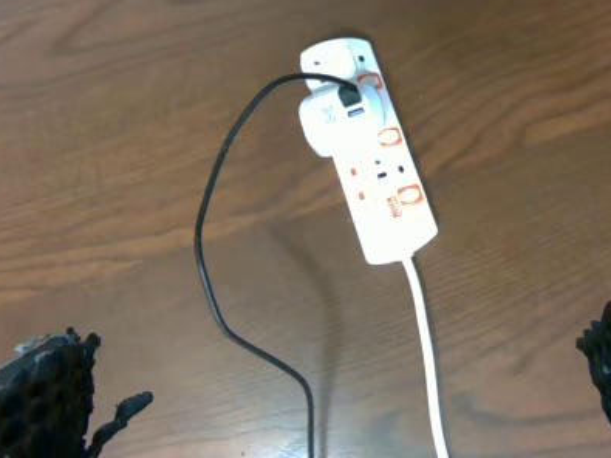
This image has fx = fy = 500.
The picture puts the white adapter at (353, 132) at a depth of 41.1 cm.
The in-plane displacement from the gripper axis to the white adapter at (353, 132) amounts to 2.2 cm right and 6.6 cm down.
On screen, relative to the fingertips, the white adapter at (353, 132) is higher.
